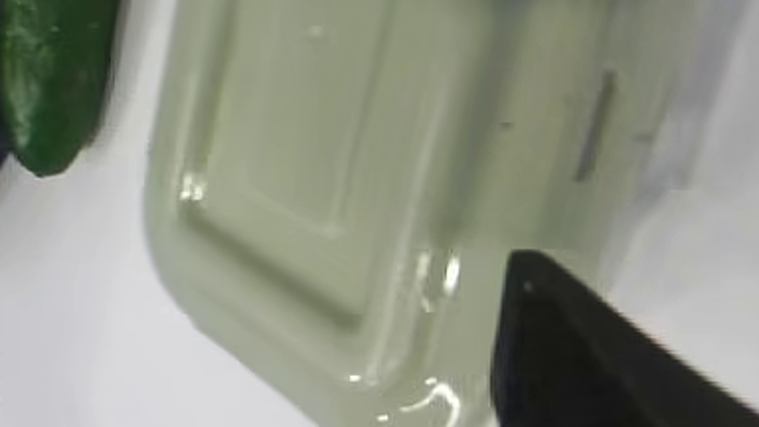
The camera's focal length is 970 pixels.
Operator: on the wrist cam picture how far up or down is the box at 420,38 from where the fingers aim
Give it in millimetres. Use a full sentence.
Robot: To bring the jaws onto the box at 420,38 vertically in the wrist view, the gripper should travel 18 mm up.
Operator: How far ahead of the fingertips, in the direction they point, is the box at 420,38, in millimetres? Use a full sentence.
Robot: The axial distance from the jaws to the box at 420,38 is 55 mm.
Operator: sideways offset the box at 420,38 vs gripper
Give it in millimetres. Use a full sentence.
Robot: Measured sideways from the fingers, the position of the box at 420,38 is 33 mm right.
